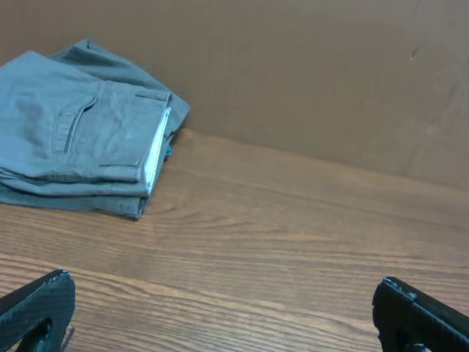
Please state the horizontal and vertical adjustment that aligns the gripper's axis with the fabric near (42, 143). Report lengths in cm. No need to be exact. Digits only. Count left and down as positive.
22, 6
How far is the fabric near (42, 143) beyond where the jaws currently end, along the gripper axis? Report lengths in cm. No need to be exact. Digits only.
28
